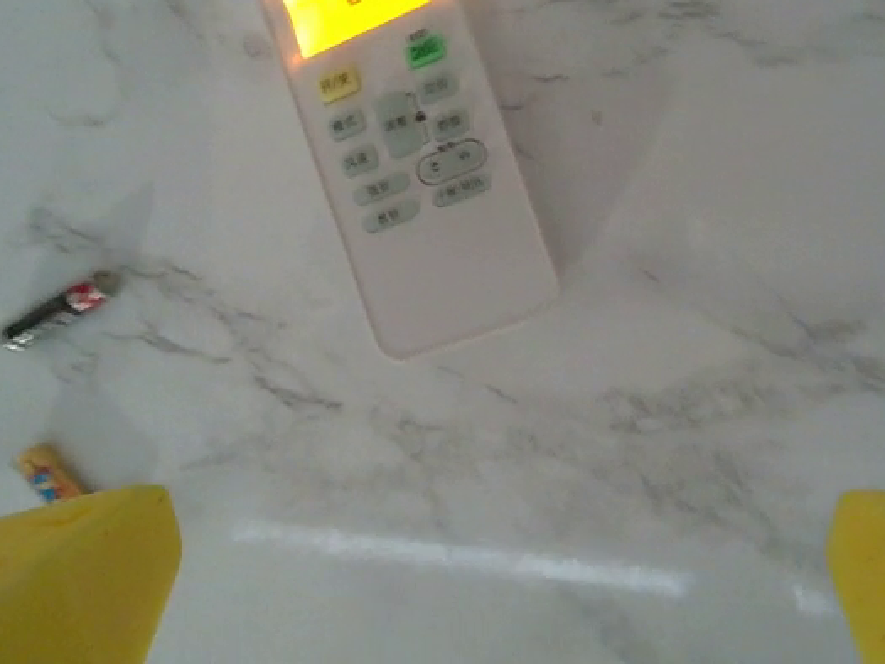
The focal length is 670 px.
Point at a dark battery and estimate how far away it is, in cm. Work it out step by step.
Position in the image: (58, 310)
Edge pixels: (0, 342), (120, 277)
Size in the image = sqrt((120 - 0)^2 + (342 - 277)^2) = 136 px
Physical size ≈ 4.6 cm
Distance = focal length * physical size / size in the image = 670 * 4.6 / 136 = 22.7 cm
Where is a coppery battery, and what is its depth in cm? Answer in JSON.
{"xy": [48, 474], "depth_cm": 21.6}
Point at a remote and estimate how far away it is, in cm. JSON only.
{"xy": [403, 108], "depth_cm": 17.9}
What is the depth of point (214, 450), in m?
0.21
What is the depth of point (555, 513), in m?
0.19
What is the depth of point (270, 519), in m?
0.21
